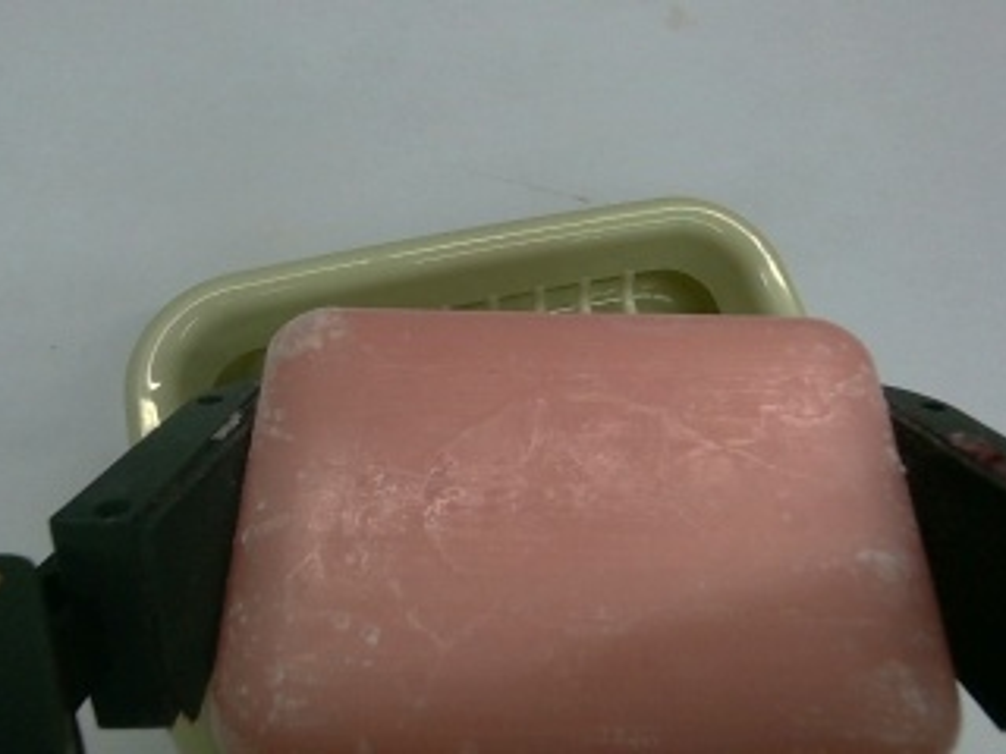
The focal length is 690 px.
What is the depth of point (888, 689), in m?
0.062
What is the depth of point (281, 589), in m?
0.063
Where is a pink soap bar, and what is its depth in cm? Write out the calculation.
Pixel: (580, 557)
Edges: (240, 532), (916, 532)
Size in the image = 916 − 240 = 676 px
Actual size ≈ 6.8 cm
Distance from the camera = focal length × actual size / size in the image = 690 × 6.8 / 676 = 6.9 cm
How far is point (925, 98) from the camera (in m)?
0.201
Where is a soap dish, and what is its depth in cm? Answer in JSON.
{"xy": [646, 259], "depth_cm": 14.0}
